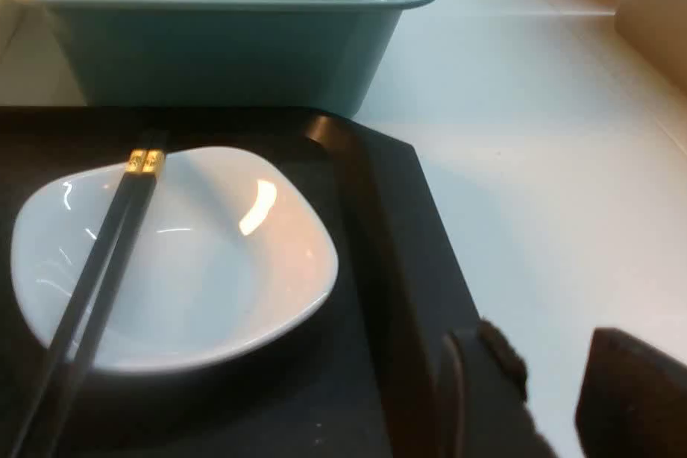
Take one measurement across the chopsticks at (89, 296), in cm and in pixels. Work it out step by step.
True span ≈ 1.6 cm
Edges: (74, 290), (112, 305)
Span in pixels = √((112 − 74)² + (305 − 290)²) = 41 px
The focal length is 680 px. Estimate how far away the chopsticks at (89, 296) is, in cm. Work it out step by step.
Depth = focal length × true span / span in pixels = 680 × 1.6 / 41 = 26.5 cm
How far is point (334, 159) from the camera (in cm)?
37.9
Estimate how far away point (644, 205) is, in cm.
36.9
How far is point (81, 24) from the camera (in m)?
0.35
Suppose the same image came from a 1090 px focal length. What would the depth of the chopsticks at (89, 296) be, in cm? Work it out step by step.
Depth = focal length × true span / span in pixels = 1090 × 1.6 / 41 = 42.5 cm
